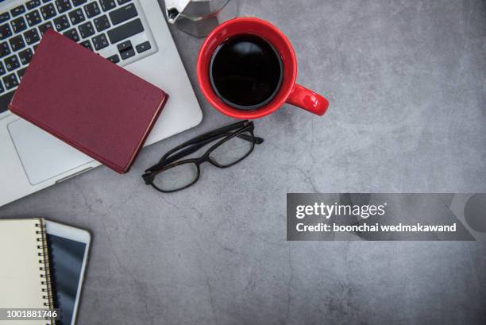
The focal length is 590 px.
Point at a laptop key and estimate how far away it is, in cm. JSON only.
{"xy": [125, 31], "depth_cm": 63.2}
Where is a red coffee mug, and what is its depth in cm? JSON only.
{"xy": [287, 62], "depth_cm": 59.2}
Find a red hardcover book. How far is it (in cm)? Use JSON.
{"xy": [87, 102], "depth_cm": 63.1}
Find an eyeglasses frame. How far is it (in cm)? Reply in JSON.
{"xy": [202, 158], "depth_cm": 66.8}
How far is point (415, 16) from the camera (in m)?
0.675
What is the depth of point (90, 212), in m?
0.685
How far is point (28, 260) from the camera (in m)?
0.672
